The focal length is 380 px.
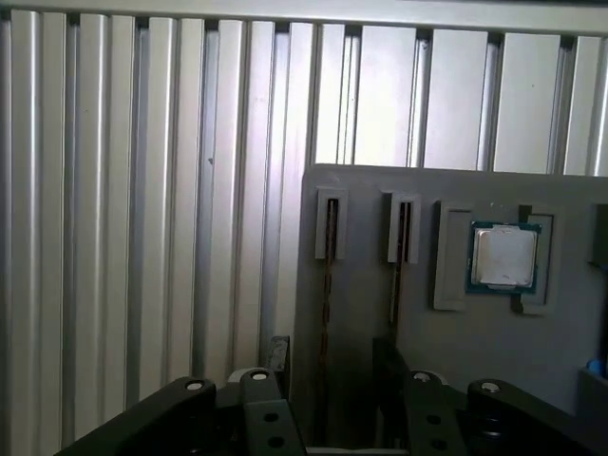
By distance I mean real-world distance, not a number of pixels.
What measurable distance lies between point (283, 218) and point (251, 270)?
0.114 feet

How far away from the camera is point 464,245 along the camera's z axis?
0.192 meters

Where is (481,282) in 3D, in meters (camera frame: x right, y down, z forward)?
(0.091, 0.026, 0.192)

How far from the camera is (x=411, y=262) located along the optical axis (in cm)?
19.8

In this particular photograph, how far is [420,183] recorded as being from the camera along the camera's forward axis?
20.0 cm

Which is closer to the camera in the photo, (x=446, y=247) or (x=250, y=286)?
(x=446, y=247)

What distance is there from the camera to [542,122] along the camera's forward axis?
201 mm

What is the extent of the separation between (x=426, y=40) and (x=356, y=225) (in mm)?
108

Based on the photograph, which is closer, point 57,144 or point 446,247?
point 446,247

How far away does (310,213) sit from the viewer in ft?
0.665

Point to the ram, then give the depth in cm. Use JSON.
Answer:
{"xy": [328, 275], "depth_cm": 20.3}

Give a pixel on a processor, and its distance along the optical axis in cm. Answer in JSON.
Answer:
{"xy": [503, 257], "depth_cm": 19.0}

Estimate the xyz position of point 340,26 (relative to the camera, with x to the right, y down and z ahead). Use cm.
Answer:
(2.0, -11.2, 20.3)

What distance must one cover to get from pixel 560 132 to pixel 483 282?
3.69 inches

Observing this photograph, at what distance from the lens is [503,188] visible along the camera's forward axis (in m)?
0.199

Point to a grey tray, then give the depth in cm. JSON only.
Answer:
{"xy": [474, 347], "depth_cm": 20.6}

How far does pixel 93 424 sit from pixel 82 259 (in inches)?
3.91

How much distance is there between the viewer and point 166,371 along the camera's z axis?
22.0cm

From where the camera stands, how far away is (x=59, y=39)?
20.9 cm
